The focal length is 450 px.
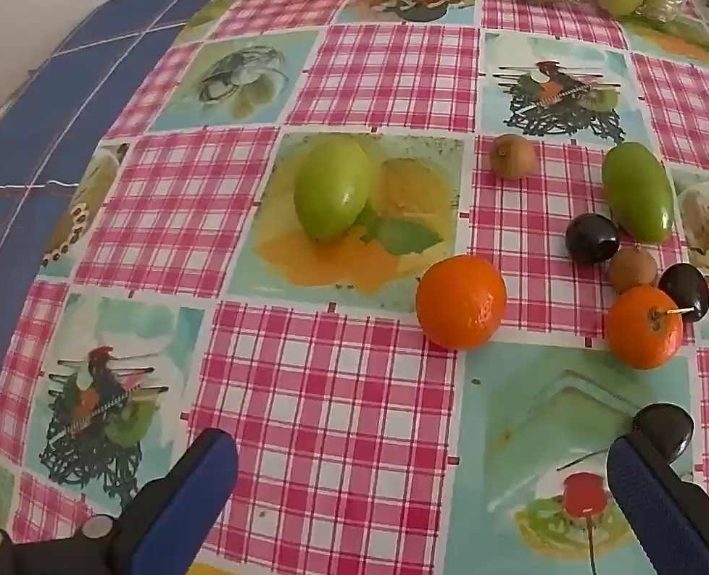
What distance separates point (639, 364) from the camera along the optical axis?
156 millimetres

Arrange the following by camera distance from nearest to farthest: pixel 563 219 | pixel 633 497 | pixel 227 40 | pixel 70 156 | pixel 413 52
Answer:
1. pixel 633 497
2. pixel 563 219
3. pixel 413 52
4. pixel 70 156
5. pixel 227 40

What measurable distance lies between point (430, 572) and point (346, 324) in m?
0.116

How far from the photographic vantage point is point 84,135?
32.3 cm

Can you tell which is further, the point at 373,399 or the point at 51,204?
the point at 51,204

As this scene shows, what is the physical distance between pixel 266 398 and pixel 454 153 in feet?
0.543

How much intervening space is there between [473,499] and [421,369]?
6.0cm

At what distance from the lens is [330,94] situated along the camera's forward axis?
283 mm

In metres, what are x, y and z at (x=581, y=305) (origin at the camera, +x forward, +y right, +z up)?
(0.189, 0.105, -0.008)

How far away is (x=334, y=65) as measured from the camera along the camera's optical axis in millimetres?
296

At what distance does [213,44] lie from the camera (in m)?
0.342

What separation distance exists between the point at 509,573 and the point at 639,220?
17.3cm

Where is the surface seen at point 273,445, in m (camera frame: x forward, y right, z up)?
(0.185, -0.037, -0.068)

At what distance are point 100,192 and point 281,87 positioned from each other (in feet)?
0.496

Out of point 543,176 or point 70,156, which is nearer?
point 543,176

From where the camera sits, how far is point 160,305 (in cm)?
22.8

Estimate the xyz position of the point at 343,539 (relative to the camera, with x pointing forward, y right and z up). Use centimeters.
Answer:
(16.1, -0.8, -10.3)

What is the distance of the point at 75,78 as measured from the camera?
1.269 ft

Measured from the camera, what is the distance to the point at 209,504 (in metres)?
0.084

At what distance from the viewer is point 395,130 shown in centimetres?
25.6

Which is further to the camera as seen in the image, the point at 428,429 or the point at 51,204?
the point at 51,204

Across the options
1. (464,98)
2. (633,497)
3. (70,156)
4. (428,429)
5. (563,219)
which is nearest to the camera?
(633,497)

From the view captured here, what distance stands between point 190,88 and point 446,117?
207 millimetres
